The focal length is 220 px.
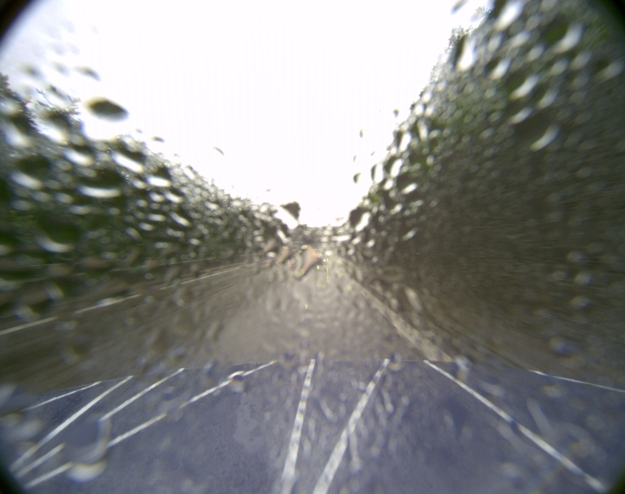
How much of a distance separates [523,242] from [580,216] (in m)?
0.72

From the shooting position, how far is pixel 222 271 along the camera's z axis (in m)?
16.3

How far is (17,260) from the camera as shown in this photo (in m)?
10.6

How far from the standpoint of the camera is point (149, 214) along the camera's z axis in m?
33.7

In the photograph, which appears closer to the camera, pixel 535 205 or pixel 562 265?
pixel 562 265

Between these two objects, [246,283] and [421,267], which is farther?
[246,283]

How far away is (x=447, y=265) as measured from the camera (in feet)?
18.0

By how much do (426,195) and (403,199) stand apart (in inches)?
90.5

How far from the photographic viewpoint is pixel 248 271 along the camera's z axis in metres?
16.1

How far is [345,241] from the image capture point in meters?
31.2

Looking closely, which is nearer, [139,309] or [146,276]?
[139,309]

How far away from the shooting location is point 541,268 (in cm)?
321

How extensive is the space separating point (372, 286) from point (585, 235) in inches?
246

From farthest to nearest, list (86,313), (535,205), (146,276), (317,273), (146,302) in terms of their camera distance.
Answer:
(317,273) → (146,276) → (146,302) → (86,313) → (535,205)

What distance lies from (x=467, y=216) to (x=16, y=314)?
11.8 meters

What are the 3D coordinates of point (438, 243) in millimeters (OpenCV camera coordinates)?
(3515, -167, 6182)

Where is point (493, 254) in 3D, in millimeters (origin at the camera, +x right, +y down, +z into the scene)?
(3394, 87, 4140)

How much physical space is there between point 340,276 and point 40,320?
35.5 feet

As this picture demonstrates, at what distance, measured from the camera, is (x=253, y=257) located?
87.6ft

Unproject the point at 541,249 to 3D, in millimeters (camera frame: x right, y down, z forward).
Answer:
(3399, -3, 3273)

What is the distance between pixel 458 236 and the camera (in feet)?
17.5

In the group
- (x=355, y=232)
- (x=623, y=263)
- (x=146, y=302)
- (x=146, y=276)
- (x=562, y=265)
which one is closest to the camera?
(x=623, y=263)

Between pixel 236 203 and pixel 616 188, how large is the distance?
52362 millimetres
